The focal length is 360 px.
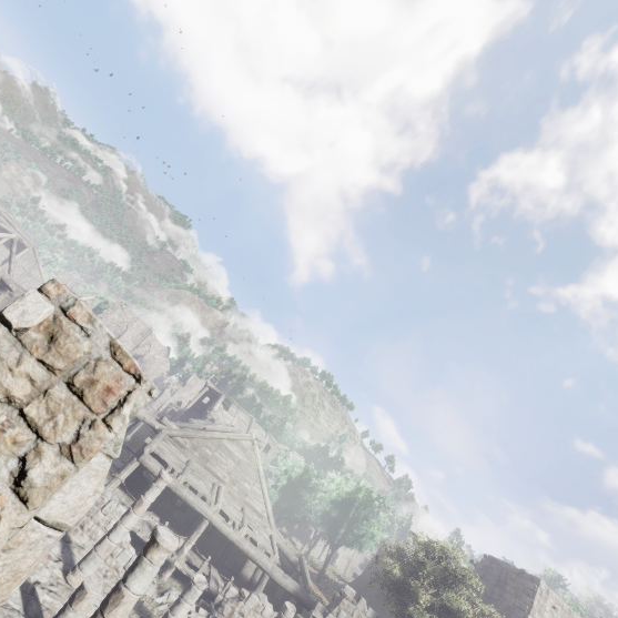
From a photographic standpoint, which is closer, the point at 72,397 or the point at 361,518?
the point at 72,397

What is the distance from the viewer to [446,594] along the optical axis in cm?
1981

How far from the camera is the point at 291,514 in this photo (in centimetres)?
3021

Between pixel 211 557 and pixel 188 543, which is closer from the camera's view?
pixel 188 543

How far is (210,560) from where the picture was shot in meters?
19.2

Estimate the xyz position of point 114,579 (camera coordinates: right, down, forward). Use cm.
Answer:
(-747, 1039, 1378)

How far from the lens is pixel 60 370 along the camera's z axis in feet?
9.26

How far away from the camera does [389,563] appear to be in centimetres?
2000

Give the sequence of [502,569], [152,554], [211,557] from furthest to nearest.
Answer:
[502,569] > [211,557] > [152,554]

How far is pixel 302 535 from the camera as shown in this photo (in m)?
43.7

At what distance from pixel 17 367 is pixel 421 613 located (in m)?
20.9

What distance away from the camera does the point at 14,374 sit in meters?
2.71

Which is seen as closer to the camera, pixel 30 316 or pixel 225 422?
pixel 30 316

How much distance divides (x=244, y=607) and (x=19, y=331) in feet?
58.5

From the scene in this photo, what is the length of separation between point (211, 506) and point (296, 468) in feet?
51.8

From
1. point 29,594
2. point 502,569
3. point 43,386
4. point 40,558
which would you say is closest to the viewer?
point 43,386

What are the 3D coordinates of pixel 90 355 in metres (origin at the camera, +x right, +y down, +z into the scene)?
(-1.81, 0.38, 2.92)

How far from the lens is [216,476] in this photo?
20556 millimetres

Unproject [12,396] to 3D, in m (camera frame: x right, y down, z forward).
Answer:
(-2.25, 0.66, 2.68)

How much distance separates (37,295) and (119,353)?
783 mm

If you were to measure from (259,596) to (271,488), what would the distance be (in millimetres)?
15346

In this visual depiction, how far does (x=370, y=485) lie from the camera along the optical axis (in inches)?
1245

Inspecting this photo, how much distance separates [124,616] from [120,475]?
12.0m
